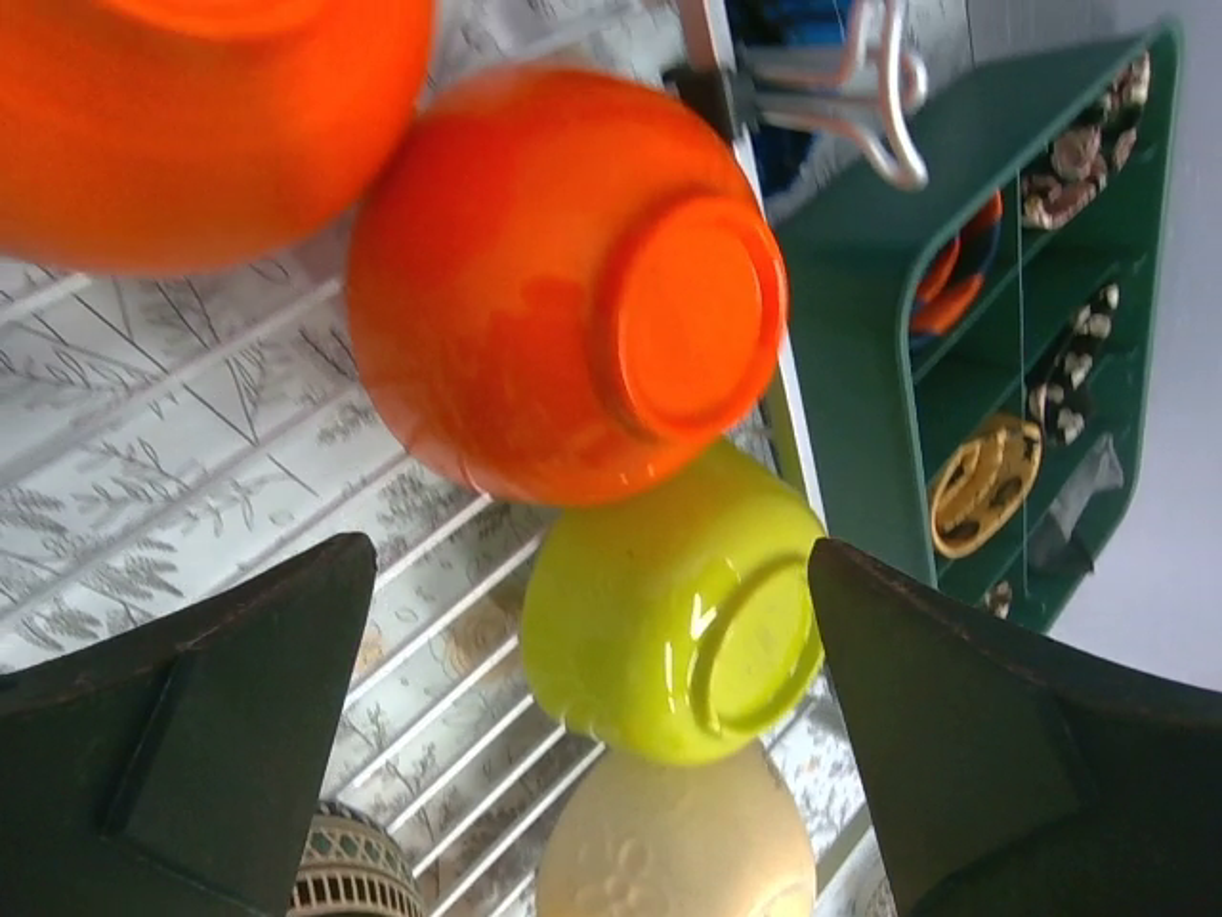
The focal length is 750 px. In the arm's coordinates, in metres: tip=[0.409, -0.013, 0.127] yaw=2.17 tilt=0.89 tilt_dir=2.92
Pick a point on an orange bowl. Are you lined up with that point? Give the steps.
Orange bowl: at (569, 291)
Going straight down, the gripper lands at: (460, 493)
Offset right in the picture: about 0.003 m
Offset up in the picture: about 0.051 m
Picture right, in the arm's axes = (cos(yaw), sin(yaw)) = (cos(2.17), sin(2.17)) = (-0.564, 0.826)
Picture up, in the arm's axes = (-sin(yaw), cos(yaw)) = (-0.826, -0.564)
Move = offset right * picture right + offset up * picture up = 0.003 * (-0.564, 0.826) + 0.051 * (-0.826, -0.564) = (-0.044, -0.026) m
Target = tip + move = (0.409, -0.013) + (-0.044, -0.026) = (0.365, -0.039) m
Length of the move = sqrt((-0.044)^2 + (-0.026)^2) = 0.051 m
Lined up (within 0.02 m)? 0.051 >= 0.02, so no
